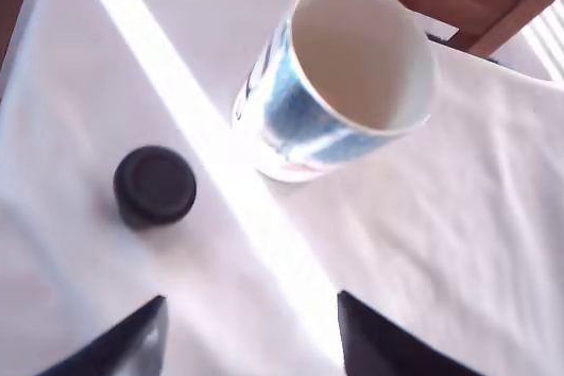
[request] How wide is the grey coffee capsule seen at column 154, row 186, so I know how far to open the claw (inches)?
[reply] ~1.4 inches
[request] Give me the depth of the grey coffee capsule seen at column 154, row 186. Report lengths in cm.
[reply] ~21.4 centimeters
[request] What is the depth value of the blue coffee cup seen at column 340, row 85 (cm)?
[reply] ~27.2 centimeters
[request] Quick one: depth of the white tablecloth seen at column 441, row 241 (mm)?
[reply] ~307 millimeters
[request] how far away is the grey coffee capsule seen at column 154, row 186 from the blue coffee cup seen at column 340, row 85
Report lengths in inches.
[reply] ~5.0 inches
